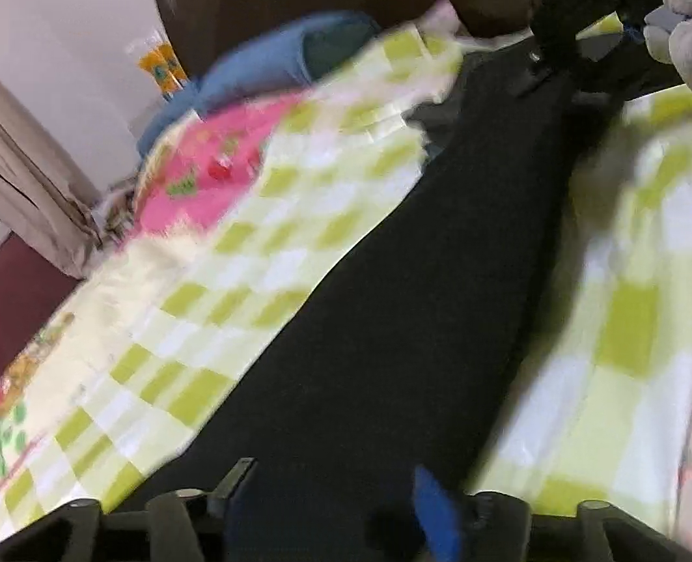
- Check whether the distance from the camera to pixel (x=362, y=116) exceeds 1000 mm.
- no
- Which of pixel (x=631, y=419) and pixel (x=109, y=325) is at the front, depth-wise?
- pixel (x=631, y=419)
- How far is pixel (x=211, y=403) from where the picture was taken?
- 367 mm
